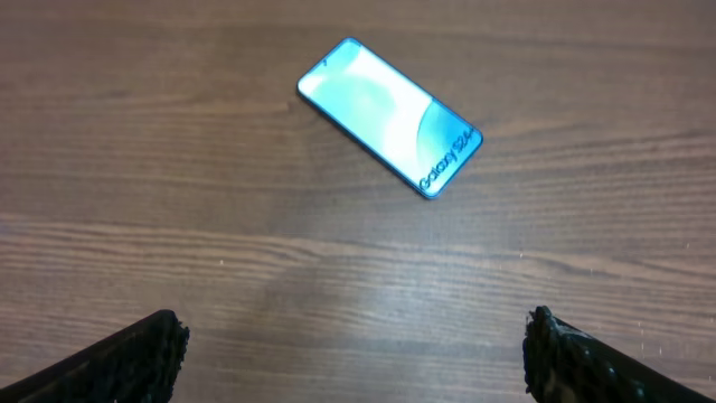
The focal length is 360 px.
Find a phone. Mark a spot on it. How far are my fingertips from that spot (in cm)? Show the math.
Where the fingertips would meet: pixel (355, 331), depth ≈ 9.5 cm
Phone: pixel (408, 129), depth ≈ 31.1 cm
Ahead = object depth - fingertip depth = 31.1 - 9.5 = 21.6 cm
Right of the fingertips ≈ 4.3 cm
Down from the fingertips ≈ -9.6 cm
Total distance = sqrt(ahead^2 + right^2 + down^2) = sqrt(21.6^2 + 4.3^2 + (-9.6)^2) = 24.0 cm
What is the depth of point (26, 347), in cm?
26.1
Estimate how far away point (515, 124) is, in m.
0.324
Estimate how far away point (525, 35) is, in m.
0.356
